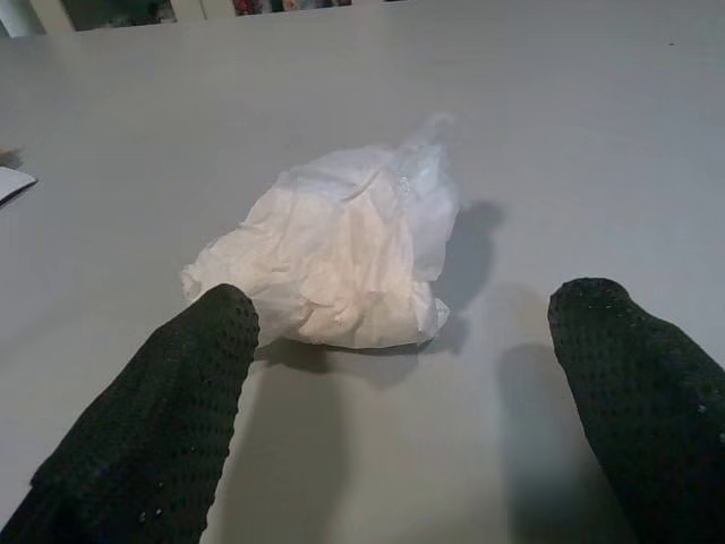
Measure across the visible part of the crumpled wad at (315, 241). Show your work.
Real size ≈ 6.7 cm
Endpoints: (200, 252), (452, 229)
Apparent size = sqrt((452 - 200)^2 + (252 - 229)^2) = 253 px
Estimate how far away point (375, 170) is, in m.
0.118
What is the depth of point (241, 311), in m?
0.090
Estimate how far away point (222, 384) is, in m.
0.078
